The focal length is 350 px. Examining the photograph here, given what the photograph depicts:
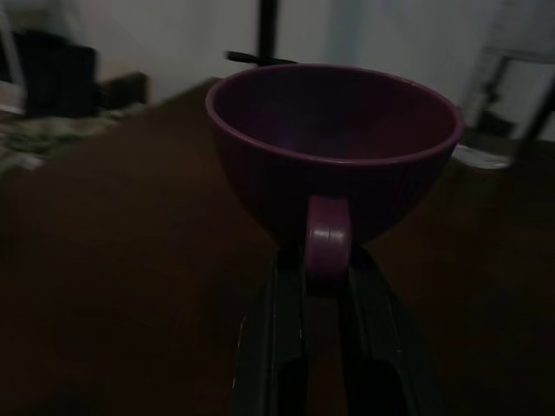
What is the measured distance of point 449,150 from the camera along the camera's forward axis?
104 millimetres

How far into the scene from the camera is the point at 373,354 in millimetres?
68

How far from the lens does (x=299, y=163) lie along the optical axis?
9.3 centimetres

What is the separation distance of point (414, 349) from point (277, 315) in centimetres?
2.8

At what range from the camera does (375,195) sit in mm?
99

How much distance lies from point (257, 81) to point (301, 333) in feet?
0.394

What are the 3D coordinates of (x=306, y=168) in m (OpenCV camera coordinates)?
(0.008, -0.009, 0.094)

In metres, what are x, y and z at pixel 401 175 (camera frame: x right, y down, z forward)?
(0.033, -0.008, 0.095)

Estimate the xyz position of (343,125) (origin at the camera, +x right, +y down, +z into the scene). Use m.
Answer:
(0.033, -0.039, 0.175)

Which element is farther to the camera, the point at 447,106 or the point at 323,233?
the point at 447,106

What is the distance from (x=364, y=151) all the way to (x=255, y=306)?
0.117m

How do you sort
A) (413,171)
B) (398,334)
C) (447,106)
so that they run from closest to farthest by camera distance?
1. (398,334)
2. (413,171)
3. (447,106)

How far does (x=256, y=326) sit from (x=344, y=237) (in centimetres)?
3.0

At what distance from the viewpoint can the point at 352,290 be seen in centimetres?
8.0

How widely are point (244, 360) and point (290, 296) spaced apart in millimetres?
17

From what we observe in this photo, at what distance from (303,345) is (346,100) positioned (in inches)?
5.14

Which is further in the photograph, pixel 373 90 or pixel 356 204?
pixel 373 90

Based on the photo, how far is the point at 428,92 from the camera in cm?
14.2

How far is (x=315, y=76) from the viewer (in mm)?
169

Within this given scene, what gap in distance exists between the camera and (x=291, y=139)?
0.585 ft

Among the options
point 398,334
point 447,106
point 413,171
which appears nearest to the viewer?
point 398,334

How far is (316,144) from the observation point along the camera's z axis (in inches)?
7.15

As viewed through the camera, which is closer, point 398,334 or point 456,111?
point 398,334
